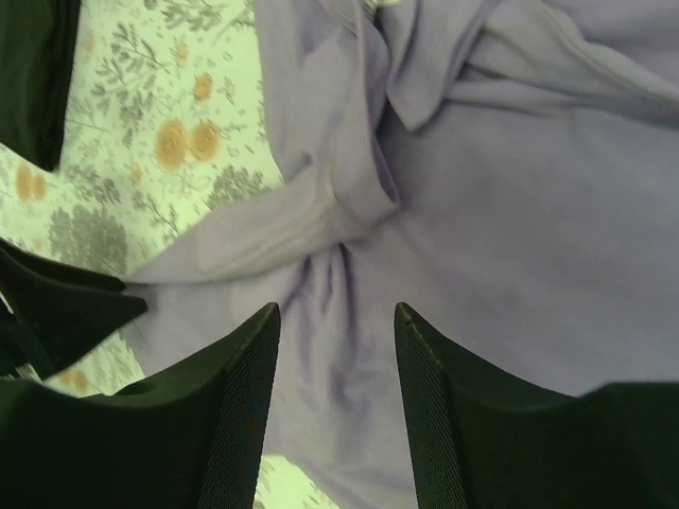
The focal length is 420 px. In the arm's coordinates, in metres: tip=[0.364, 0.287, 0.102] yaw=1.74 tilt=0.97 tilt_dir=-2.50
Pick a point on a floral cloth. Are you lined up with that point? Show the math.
Floral cloth: pixel (166, 138)
Going straight down, the gripper lands at: (428, 289)
Offset right in the picture ≈ -0.218 m
Offset up in the picture ≈ 0.107 m
Picture right, in the arm's axes = (cos(yaw), sin(yaw)) = (cos(1.74), sin(1.74)) = (-0.168, 0.986)
Picture up, in the arm's axes = (-sin(yaw), cos(yaw)) = (-0.986, -0.168)
Move = offset right · picture right + offset up · picture up = -0.218 · (-0.168, 0.986) + 0.107 · (-0.986, -0.168) = (-0.069, -0.233) m
New position = tip + move = (0.364, 0.287) + (-0.069, -0.233) = (0.295, 0.054) m
Distance to move = √((-0.069)² + (-0.233)²) = 0.243 m
Lined up (within 0.02 m)? 0.243 ≥ 0.02, so no
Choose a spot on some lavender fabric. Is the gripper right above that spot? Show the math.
Lavender fabric: pixel (474, 151)
Going straight down, the gripper lands at: (428, 289)
Offset right in the picture ≈ 0.024 m
Offset up in the picture ≈ 0.069 m
Picture right, in the arm's axes = (cos(yaw), sin(yaw)) = (cos(1.74), sin(1.74)) = (-0.168, 0.986)
Picture up, in the arm's axes = (-sin(yaw), cos(yaw)) = (-0.986, -0.168)
Move = offset right · picture right + offset up · picture up = 0.024 · (-0.168, 0.986) + 0.069 · (-0.986, -0.168) = (-0.072, 0.012) m
New position = tip + move = (0.364, 0.287) + (-0.072, 0.012) = (0.292, 0.299) m
Distance to move = √((-0.072)² + 0.012²) = 0.073 m
Lined up (within 0.02 m)? 0.073 ≥ 0.02, so no
